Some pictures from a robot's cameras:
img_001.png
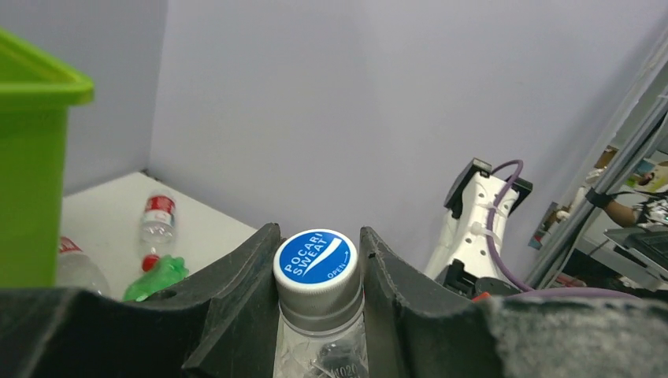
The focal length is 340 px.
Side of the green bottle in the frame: left.
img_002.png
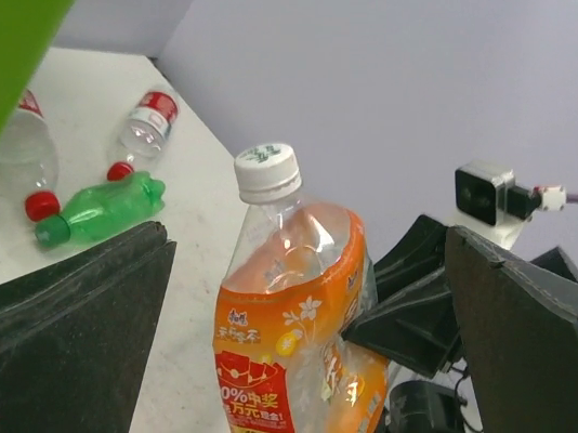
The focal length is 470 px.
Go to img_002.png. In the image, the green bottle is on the left.
